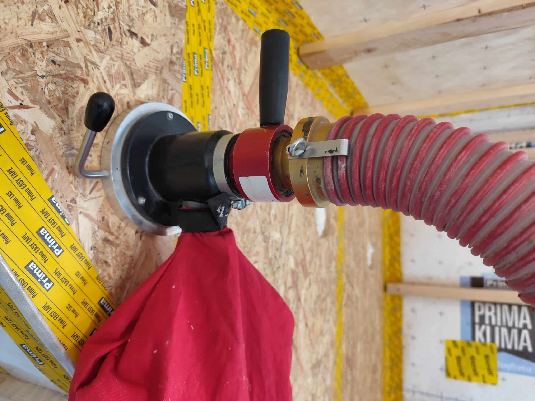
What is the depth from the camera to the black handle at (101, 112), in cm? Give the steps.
Opposite edges: (99, 91), (99, 131)
Real size parallel to the image plane ≈ 3.7 cm
Size in the image = 131 - 91 = 40 px
Focal length ≈ 360 px
Distance from the camera = focal length · real size / size in the image = 360 · 3.7 / 40 = 33.3 cm
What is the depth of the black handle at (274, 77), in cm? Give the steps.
Opposite edges: (275, 29), (271, 126)
Real size parallel to the image plane ≈ 9.9 cm
Size in the image = √((275 - 271)² + (126 - 29)²) = 97 px
Distance from the camera = focal length · real size / size in the image = 360 · 9.9 / 97 = 36.7 cm
